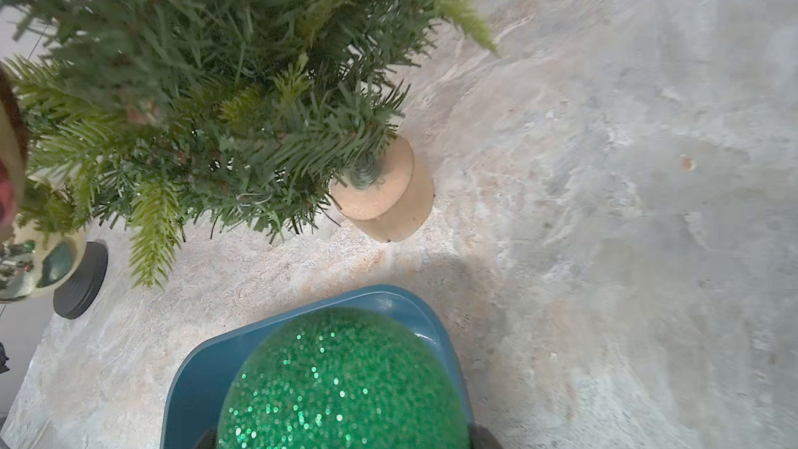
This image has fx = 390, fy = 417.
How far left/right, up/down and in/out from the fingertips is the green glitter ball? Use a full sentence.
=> The arm brings its fingertips to the green glitter ball by translating the gripper 0.000 m left, 0.018 m up and 0.009 m back.
